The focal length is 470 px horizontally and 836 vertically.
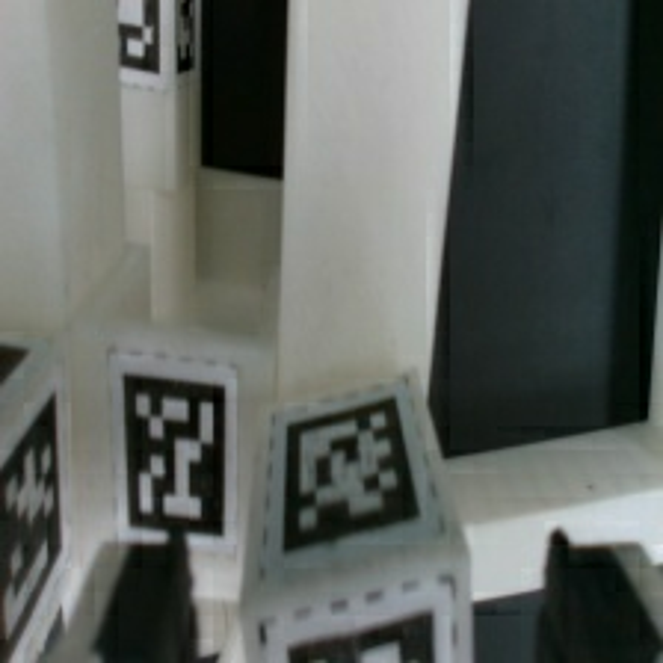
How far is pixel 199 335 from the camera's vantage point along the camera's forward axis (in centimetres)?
9.6

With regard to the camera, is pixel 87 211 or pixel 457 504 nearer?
pixel 87 211

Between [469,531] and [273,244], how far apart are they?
10.0 centimetres

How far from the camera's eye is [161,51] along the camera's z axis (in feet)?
0.502

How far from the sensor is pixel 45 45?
8.5cm

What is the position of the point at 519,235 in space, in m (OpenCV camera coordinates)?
(0.075, -0.021, 0.192)

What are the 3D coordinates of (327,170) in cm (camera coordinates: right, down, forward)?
(-0.2, -1.6, 8.6)

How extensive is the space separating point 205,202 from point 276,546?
13.2cm

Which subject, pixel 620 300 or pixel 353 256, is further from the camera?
pixel 620 300

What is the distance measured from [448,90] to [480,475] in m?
0.138

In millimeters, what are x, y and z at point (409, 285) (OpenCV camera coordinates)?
(14, -4, 90)

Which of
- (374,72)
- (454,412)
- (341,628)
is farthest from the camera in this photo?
(454,412)

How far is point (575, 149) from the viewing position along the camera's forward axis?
0.610 feet

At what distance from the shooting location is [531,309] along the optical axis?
19.8cm

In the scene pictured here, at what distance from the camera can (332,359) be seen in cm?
9.3

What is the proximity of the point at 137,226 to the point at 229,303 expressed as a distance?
0.124 ft

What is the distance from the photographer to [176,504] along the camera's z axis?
10.0 centimetres

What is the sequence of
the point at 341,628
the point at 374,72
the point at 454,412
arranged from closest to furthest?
the point at 341,628, the point at 374,72, the point at 454,412

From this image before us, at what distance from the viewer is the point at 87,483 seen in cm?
9.9

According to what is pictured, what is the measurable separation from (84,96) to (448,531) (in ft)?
0.282

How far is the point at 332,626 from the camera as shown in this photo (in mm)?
63

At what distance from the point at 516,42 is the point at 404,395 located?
5.01 inches
